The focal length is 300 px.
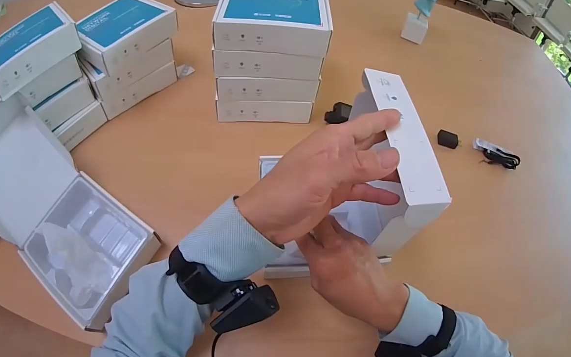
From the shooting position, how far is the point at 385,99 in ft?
0.98

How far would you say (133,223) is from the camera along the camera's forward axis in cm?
38.5

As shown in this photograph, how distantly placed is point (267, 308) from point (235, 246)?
0.07 meters

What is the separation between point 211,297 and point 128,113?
17.64 inches

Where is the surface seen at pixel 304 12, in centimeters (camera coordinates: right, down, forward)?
(2.8, -25.1, 40.8)

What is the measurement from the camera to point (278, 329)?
37.0 cm

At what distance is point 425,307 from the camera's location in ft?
0.97

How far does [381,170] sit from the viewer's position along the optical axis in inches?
8.11

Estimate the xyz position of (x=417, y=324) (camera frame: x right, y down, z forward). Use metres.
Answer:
(0.147, 0.169, 0.289)

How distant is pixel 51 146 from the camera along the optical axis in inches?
14.74

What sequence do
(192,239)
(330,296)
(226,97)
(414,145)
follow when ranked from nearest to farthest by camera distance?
(192,239), (414,145), (330,296), (226,97)

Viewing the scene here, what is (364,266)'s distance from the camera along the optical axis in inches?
12.08

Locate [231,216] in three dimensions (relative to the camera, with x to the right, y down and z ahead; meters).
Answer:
(-0.042, 0.030, 0.234)

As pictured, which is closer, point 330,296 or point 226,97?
point 330,296

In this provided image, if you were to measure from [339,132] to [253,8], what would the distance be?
11.31 inches

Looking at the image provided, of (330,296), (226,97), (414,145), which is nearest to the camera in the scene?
(414,145)

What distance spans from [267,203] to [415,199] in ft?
0.41

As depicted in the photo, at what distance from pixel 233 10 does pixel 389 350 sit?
52.3cm

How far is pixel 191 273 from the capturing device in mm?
242

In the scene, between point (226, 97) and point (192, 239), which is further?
point (226, 97)

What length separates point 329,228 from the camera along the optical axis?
31.9 centimetres

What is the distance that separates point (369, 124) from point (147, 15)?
0.46 metres

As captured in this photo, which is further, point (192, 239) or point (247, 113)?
point (247, 113)
